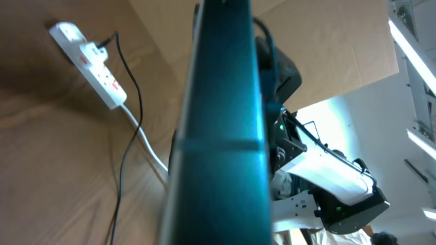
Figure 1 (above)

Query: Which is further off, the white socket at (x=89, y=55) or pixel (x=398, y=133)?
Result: Pixel (x=398, y=133)
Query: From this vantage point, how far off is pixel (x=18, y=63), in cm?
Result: 37.9 centimetres
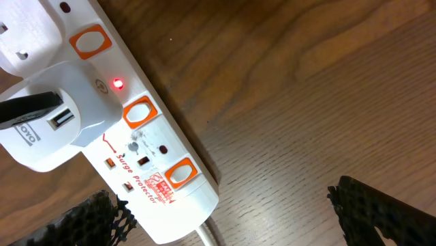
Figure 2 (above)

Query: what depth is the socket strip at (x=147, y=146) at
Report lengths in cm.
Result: 15.5 centimetres
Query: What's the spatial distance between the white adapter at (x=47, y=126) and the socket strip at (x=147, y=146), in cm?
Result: 5.8 centimetres
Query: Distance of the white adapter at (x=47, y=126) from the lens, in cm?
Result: 11.6 centimetres
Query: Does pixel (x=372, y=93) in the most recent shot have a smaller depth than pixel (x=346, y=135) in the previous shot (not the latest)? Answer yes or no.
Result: Yes
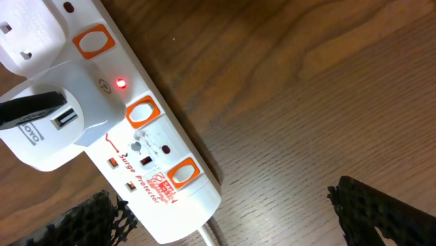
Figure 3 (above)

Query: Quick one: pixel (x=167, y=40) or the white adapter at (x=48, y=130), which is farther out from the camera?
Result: Pixel (x=167, y=40)
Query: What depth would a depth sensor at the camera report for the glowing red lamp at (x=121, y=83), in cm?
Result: 14.5 centimetres
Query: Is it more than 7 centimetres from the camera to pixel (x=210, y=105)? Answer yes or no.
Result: Yes
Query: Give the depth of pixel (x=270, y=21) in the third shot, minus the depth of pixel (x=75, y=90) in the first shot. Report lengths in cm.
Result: -30.7 centimetres
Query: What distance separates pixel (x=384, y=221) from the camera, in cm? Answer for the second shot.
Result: 6.4 centimetres
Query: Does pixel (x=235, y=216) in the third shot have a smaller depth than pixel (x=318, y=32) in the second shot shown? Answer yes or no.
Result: No
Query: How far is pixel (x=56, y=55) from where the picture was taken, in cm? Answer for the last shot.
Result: 13.5 centimetres
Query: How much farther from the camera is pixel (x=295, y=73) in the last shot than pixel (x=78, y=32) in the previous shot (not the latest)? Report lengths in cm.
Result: 3.0 centimetres
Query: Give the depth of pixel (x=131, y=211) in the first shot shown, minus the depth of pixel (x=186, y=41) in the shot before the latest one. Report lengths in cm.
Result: 31.8 centimetres
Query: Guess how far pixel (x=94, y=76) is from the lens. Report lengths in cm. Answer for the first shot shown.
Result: 49.6 centimetres
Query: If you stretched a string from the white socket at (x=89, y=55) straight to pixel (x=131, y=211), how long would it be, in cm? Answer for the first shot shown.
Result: 34.7 centimetres
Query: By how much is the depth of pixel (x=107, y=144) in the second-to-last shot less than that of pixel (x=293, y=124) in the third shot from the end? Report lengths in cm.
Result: 17.0 centimetres
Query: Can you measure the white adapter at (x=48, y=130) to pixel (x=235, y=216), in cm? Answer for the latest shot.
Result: 15.6 centimetres
